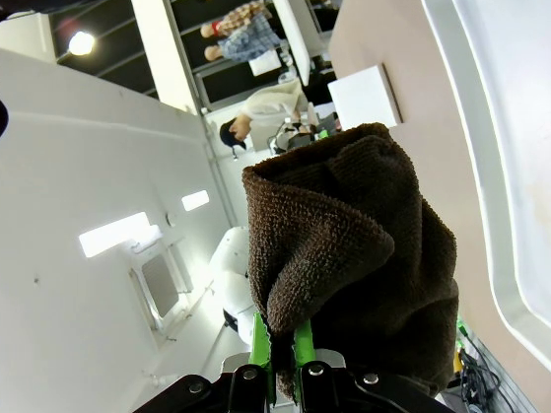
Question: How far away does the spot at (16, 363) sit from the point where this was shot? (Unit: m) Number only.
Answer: 1.40

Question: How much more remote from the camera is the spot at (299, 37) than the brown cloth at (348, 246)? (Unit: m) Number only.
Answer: 1.62

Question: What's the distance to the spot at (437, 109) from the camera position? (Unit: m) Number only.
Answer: 0.41

